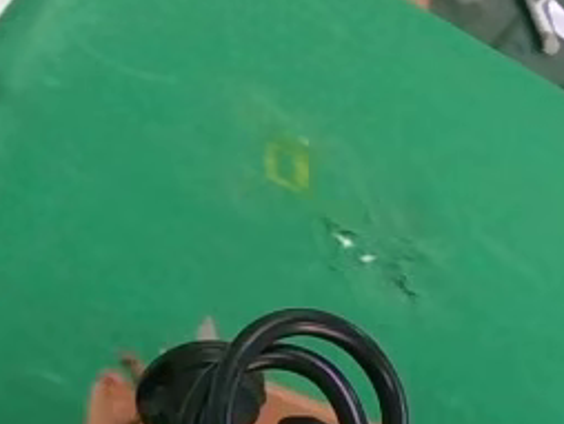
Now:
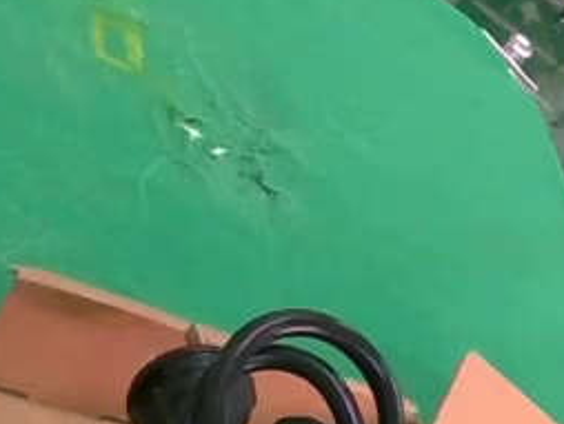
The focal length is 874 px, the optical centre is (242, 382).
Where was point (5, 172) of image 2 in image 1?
[185, 274]
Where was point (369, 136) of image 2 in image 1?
[512, 244]
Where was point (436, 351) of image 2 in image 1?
out of view
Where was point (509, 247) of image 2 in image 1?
out of view
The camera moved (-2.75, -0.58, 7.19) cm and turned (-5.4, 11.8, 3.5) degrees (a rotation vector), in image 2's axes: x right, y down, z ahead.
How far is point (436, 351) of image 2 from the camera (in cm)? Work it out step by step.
In image 1: out of view, so can't triangulate
Estimated depth ≈ 48.7 cm
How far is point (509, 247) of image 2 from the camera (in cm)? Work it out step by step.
In image 1: out of view, so can't triangulate
Estimated depth ≈ 61.2 cm
